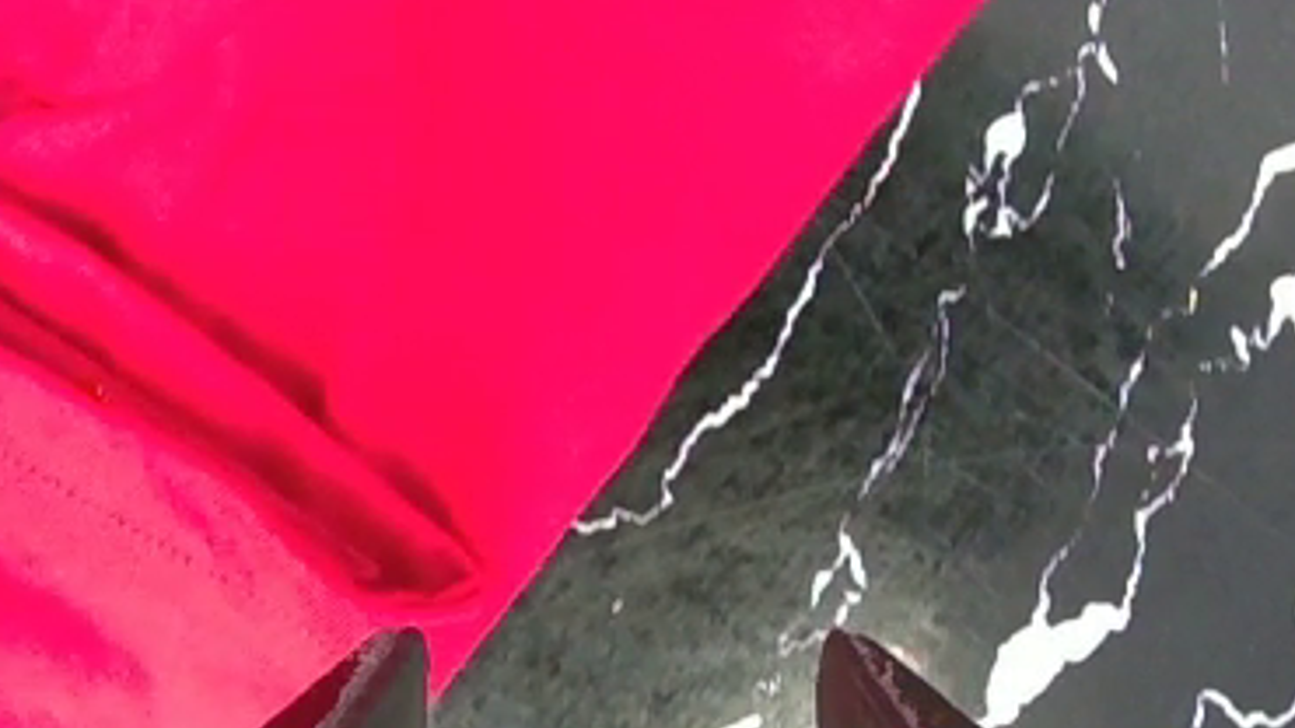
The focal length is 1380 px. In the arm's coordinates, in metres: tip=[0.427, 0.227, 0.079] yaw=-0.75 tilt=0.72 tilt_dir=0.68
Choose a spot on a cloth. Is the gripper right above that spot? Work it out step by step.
Cloth: pixel (155, 131)
Spot straight below the gripper: (571, 544)
Error right in the picture: about -0.056 m
Error up in the picture: about 0.061 m
Picture right, in the arm's axes = (cos(yaw), sin(yaw)) = (cos(-0.75), sin(-0.75)) = (0.732, -0.682)
Picture up, in the arm's axes = (-sin(yaw), cos(yaw)) = (0.682, 0.732)
Move = error right * picture right + error up * picture up = -0.056 * (0.732, -0.682) + 0.061 * (0.682, 0.732) = (0.001, 0.083) m
Target = tip + move = (0.427, 0.227) + (0.001, 0.083) = (0.428, 0.310) m
Distance to move = sqrt(0.001^2 + 0.083^2) = 0.083 m
Lined up (within 0.02 m)? 0.083 >= 0.02, so no
